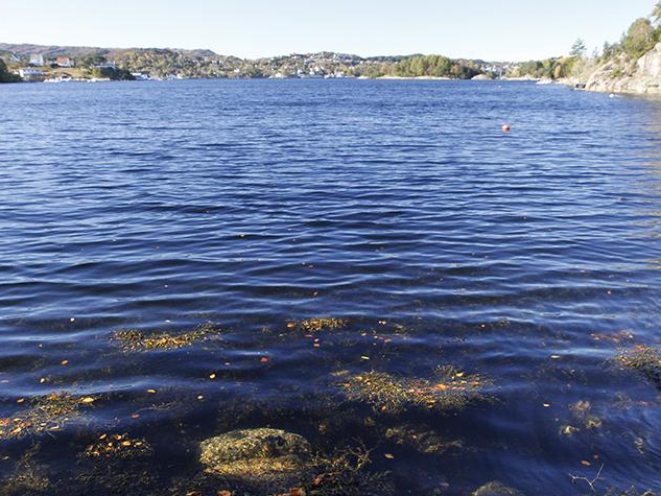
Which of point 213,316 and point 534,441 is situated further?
point 213,316

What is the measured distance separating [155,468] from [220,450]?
901mm

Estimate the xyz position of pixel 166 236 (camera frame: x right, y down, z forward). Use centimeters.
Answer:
(-570, -39, 1830)

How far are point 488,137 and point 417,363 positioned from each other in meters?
41.6

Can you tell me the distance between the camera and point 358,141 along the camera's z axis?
1755 inches

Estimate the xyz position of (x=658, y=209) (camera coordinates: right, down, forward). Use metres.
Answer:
(13.13, -1.53, 21.17)

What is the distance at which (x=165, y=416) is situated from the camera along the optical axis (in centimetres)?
823

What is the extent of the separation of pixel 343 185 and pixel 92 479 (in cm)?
2157

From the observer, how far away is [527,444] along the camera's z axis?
298 inches

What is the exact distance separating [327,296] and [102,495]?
7452 millimetres

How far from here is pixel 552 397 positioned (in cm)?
872

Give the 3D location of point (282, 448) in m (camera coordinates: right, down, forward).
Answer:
(-0.69, 2.87, 7.39)

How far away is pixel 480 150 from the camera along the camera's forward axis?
39321 millimetres

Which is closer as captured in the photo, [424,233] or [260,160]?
[424,233]

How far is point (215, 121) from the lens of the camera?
62449 mm

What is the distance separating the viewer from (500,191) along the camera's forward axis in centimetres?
2593

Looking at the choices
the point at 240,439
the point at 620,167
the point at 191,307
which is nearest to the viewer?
the point at 240,439

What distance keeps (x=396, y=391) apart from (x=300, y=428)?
1881mm

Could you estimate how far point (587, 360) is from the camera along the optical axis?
9.82m

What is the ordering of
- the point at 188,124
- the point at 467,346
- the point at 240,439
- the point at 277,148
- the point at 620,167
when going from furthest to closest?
the point at 188,124 → the point at 277,148 → the point at 620,167 → the point at 467,346 → the point at 240,439

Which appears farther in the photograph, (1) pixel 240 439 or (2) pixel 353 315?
(2) pixel 353 315

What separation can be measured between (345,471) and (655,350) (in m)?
6.93

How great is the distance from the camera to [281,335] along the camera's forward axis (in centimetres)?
1104
